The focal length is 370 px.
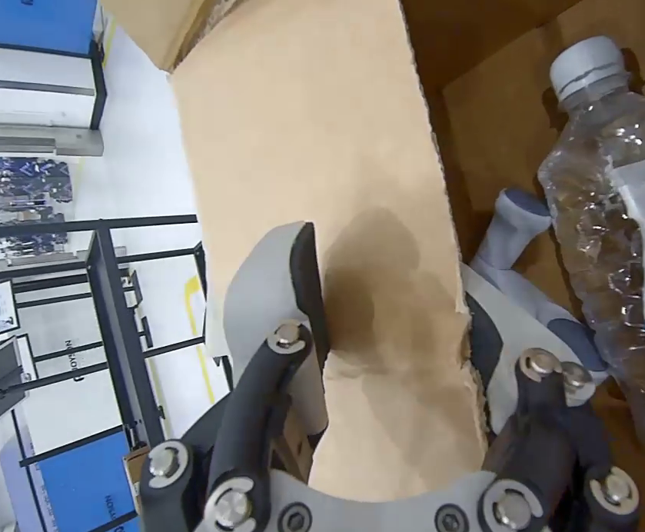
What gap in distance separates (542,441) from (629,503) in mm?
18

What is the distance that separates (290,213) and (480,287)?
79 mm

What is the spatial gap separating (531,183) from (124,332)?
960 millimetres

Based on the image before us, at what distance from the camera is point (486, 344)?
9.2 centimetres

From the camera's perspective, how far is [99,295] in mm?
1218

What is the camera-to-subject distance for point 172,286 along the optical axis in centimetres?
286.2

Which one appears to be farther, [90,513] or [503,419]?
[90,513]

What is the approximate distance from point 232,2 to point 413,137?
10.5 cm

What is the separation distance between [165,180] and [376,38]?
9.120 ft

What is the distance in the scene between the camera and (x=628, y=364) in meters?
0.158

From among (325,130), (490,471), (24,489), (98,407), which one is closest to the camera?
(490,471)

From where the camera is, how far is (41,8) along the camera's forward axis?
9.593ft

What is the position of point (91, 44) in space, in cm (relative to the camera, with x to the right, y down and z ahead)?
(-207.0, -197.9, 342.9)

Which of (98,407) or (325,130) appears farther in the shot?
(98,407)

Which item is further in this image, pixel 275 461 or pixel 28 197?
pixel 28 197

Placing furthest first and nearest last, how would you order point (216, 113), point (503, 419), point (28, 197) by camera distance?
point (28, 197) > point (216, 113) > point (503, 419)

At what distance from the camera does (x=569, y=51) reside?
15.8 centimetres

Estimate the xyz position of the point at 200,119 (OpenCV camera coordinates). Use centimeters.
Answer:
(-5.7, -6.8, 17.8)

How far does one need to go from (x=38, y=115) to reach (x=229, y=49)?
4469 mm

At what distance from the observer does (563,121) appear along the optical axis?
0.182 metres

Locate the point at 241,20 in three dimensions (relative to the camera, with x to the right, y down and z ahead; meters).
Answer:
(-0.033, -0.100, 0.151)

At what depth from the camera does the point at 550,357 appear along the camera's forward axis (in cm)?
7.8

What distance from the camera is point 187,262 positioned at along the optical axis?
2589 millimetres
